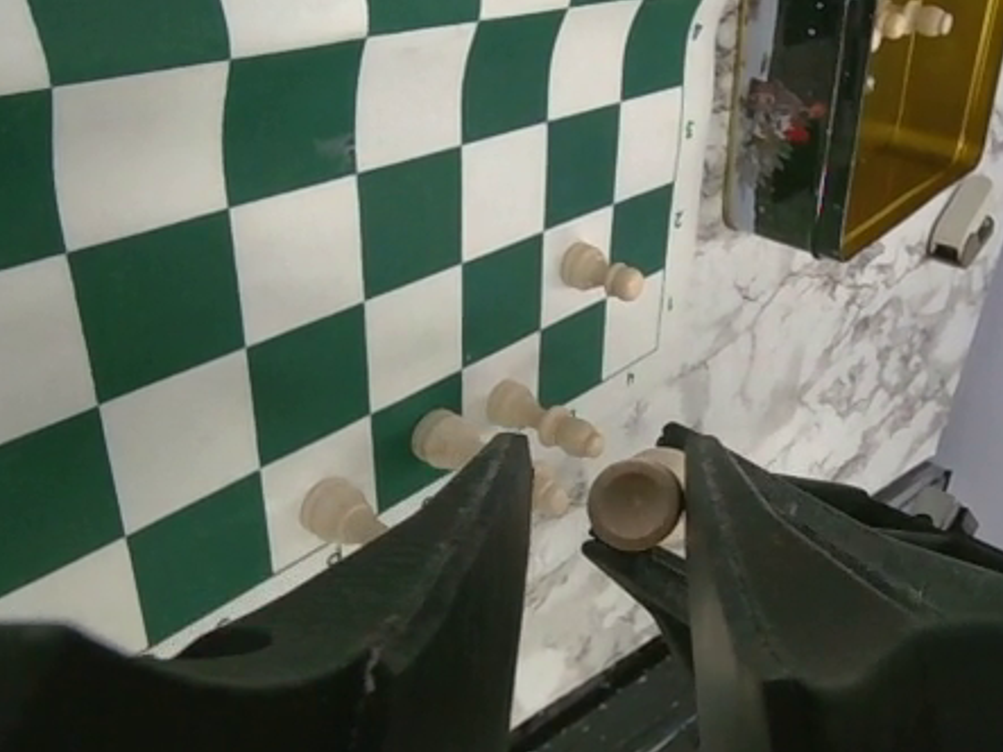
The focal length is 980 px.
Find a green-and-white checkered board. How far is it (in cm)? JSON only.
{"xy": [186, 57], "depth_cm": 20.4}
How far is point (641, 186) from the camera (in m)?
0.364
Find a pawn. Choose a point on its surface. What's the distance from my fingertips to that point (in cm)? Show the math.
Where the fingertips would meet: pixel (603, 453), depth: about 14.9 cm
Pawn: pixel (585, 270), depth: about 34.1 cm
Ahead = object depth - fingertip depth = 34.1 - 14.9 = 19.2 cm
Right of the fingertips: about -1.6 cm
Down from the fingertips: about -3.9 cm
Total distance = sqrt(ahead^2 + right^2 + down^2) = sqrt(19.2^2 + (-1.6)^2 + (-3.9)^2) = 19.7 cm
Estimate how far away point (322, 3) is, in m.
0.225
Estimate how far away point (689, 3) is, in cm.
34.5
